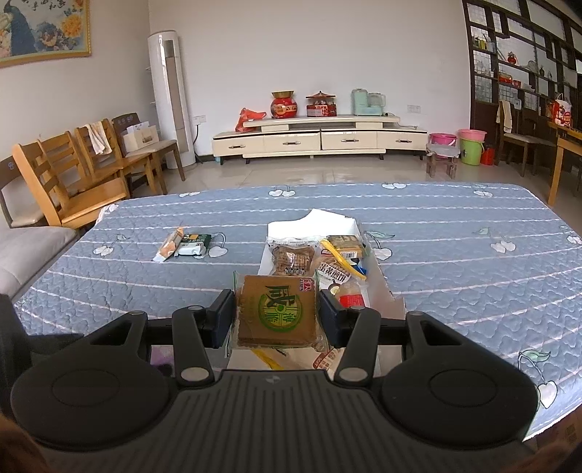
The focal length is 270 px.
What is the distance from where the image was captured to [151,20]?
2.051 m

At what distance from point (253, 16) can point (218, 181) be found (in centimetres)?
173.0

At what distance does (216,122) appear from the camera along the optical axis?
269.1 cm

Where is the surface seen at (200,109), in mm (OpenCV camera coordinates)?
(-870, -1348, 2621)

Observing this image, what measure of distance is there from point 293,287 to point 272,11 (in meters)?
2.895

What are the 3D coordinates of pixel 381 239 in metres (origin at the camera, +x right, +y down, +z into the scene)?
(0.176, 0.009, 0.456)

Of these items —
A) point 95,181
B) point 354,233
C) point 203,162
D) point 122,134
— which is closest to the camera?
point 354,233

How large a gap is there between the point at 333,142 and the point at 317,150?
0.168 m

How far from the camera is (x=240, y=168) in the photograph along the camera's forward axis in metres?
2.610

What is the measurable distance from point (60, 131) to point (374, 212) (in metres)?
2.132

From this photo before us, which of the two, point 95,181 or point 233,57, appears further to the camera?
point 233,57

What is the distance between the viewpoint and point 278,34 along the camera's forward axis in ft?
6.971

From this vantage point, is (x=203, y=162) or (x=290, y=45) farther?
(x=203, y=162)

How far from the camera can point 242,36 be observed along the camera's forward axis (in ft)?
7.107

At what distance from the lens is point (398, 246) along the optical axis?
0.431 m

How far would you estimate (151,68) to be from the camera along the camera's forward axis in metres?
2.125

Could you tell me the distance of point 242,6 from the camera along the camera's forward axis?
197.3 cm

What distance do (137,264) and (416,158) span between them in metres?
2.712

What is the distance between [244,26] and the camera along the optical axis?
6.898ft

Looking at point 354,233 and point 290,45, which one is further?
point 290,45

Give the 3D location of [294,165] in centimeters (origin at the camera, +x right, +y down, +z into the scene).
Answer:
(12.4, -65.9, 254.1)

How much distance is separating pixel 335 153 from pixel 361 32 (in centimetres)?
130.4

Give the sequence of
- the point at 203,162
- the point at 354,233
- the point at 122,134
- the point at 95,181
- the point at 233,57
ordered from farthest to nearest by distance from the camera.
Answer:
the point at 203,162 → the point at 233,57 → the point at 122,134 → the point at 95,181 → the point at 354,233
